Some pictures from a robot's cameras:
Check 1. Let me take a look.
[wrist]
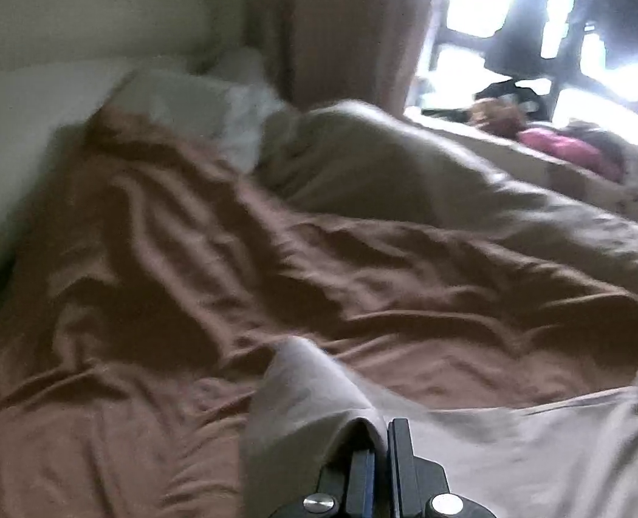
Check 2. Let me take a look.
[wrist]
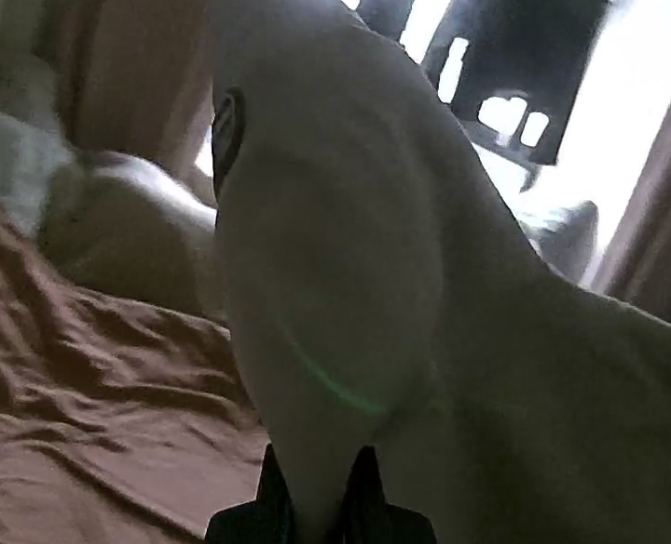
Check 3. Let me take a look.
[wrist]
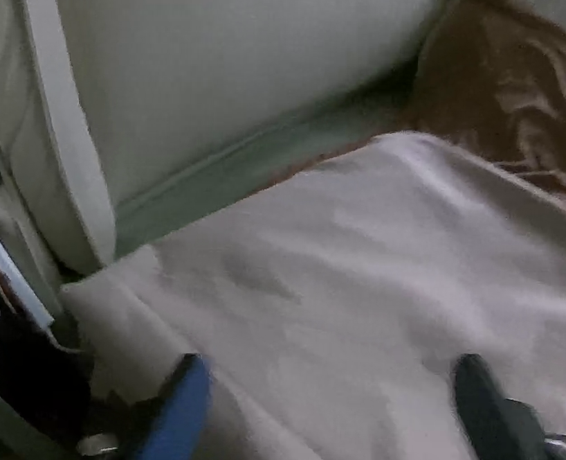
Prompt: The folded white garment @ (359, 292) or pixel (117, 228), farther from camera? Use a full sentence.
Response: Comparing pixel (117, 228) and the folded white garment @ (359, 292), the more distant object is pixel (117, 228).

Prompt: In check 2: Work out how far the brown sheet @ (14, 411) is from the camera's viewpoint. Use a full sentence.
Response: The camera sees the brown sheet @ (14, 411) at a depth of 0.730 m.

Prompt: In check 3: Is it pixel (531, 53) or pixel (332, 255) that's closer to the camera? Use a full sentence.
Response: In the depth comparison of pixel (531, 53) and pixel (332, 255), the closer one is pixel (332, 255).

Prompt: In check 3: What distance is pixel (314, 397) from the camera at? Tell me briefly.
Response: The camera is separated from pixel (314, 397) by 0.197 m.

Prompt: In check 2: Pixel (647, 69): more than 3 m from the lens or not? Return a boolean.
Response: False

